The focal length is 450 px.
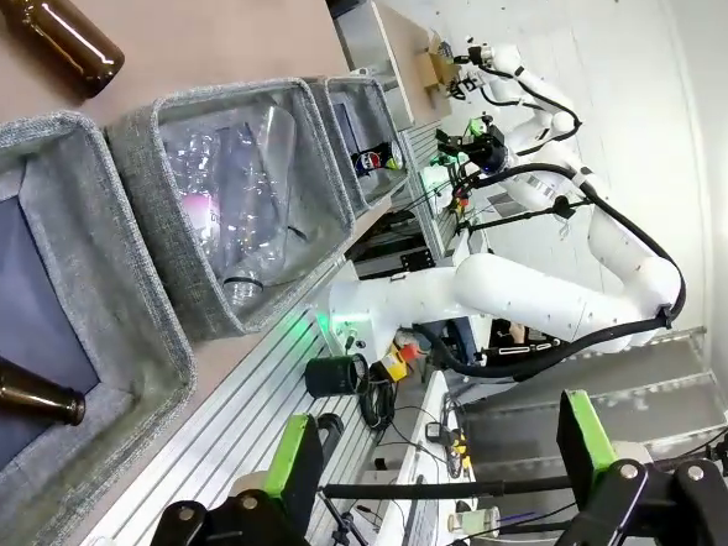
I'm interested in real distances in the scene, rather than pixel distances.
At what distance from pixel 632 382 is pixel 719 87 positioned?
8.712 ft

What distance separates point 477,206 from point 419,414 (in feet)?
7.969

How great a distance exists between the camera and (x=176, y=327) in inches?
11.70

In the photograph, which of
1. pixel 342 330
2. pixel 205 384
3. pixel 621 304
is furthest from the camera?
pixel 342 330

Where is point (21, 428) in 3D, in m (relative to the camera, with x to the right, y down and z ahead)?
(-0.250, 0.107, 0.241)

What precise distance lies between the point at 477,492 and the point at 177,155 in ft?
1.860

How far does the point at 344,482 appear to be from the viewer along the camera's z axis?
2.860 feet

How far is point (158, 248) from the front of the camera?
13.80 inches

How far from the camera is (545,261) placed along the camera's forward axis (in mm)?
3486

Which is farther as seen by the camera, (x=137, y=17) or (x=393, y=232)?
(x=393, y=232)

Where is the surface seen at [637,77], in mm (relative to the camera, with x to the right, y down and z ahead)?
(1914, -1424, 2547)

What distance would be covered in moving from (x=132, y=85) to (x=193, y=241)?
0.740 feet

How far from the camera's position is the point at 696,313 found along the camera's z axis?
315.8cm

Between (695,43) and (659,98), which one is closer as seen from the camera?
(695,43)

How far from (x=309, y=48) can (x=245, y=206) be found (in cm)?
48.3

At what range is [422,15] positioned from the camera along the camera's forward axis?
9.403ft

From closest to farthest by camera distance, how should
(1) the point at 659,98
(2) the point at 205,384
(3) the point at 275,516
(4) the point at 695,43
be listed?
(3) the point at 275,516 < (2) the point at 205,384 < (4) the point at 695,43 < (1) the point at 659,98

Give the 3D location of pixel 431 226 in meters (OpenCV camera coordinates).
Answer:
(0.294, -0.203, 1.913)

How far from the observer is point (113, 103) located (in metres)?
0.382

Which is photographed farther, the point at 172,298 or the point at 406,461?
the point at 406,461

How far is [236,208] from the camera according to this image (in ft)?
1.722

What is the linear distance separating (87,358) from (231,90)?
0.998ft

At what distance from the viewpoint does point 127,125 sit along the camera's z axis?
1.044 ft
